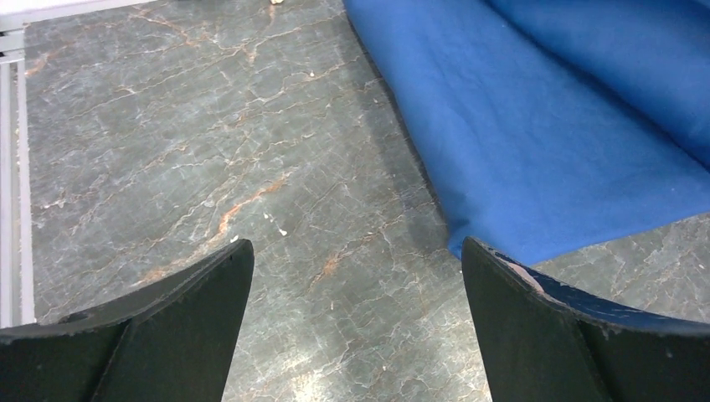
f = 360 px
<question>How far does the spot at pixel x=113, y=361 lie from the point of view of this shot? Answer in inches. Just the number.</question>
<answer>2.5</answer>
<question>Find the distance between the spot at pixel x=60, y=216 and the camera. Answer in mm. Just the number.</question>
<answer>350</answer>
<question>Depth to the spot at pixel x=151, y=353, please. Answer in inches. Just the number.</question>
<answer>3.0</answer>
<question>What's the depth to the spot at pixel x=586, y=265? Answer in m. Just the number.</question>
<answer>0.361</answer>
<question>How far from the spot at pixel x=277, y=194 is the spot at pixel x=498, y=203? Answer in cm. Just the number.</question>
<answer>21.0</answer>
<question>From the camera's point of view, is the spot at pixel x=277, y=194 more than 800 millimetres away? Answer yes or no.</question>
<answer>No</answer>
